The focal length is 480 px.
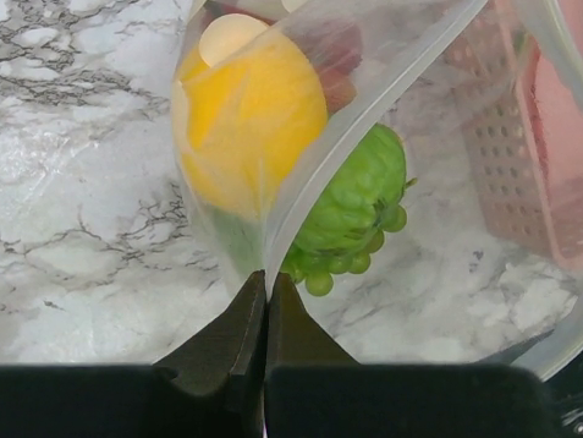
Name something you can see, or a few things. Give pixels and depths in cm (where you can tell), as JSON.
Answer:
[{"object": "bag", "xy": [485, 167], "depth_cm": 36.8}, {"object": "yellow fruit", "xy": [253, 118]}]

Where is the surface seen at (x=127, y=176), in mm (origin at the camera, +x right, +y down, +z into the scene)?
(-112, -29, 327)

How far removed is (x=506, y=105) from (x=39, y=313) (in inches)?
13.56

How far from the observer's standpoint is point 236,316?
104 mm

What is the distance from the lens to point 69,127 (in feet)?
1.032

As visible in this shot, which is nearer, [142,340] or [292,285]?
[292,285]

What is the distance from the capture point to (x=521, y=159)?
0.320m

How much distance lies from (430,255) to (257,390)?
1.218ft

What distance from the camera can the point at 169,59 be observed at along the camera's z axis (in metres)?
0.324

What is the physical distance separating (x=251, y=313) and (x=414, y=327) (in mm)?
320

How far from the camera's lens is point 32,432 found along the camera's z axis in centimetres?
3.0

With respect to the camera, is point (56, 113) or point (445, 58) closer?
point (56, 113)

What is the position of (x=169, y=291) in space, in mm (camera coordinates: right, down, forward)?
(-88, 52, 344)

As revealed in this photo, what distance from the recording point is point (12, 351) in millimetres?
325

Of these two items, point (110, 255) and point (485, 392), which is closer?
point (485, 392)

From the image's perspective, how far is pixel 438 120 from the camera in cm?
37.8

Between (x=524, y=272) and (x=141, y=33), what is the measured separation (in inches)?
14.25

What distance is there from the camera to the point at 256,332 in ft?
0.312
